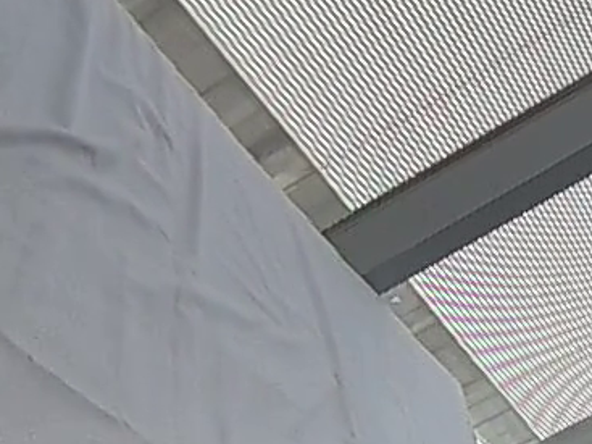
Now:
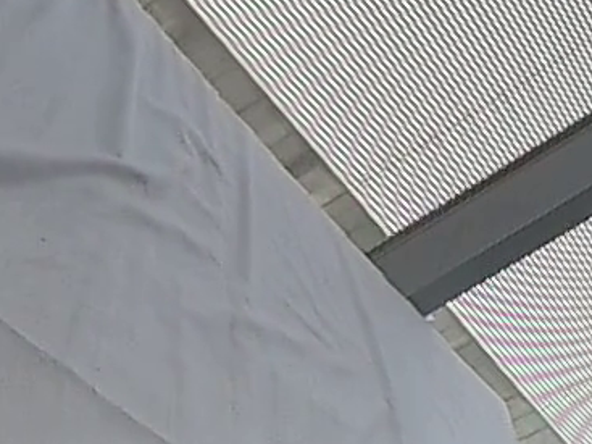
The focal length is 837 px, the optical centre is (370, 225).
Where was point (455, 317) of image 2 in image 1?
[417, 295]
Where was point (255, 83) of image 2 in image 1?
[218, 56]
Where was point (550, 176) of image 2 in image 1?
[512, 159]
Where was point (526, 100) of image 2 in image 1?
[490, 82]
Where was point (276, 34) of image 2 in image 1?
[240, 8]
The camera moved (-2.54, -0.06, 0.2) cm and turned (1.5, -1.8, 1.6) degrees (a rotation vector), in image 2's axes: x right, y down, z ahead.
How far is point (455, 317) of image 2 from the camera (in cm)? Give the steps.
Same point in image 1: (417, 295)
Lens distortion: small
Corrected for the turn = (417, 295) rotated by (-1.5, 1.8, -1.6) degrees = (446, 316)
Shift in x = 446 - 455 = -9 px, too small to triangulate
Depth by eye ≈ 159.1 cm
